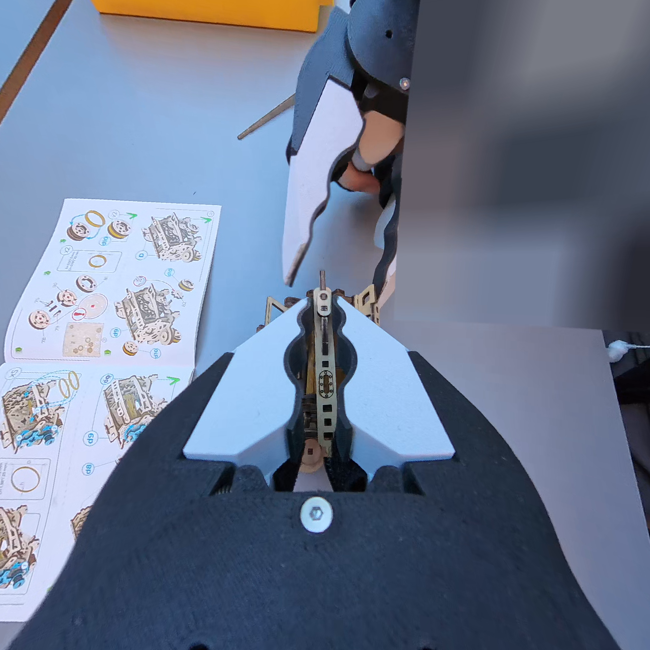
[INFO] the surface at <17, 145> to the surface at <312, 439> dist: 39.5cm
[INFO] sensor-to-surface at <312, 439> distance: 14.9cm
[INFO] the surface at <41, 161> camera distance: 26.2cm
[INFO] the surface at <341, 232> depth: 25.2cm
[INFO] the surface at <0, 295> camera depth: 22.1cm
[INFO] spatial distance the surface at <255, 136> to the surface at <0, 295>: 26.3cm
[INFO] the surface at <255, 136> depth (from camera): 28.2cm
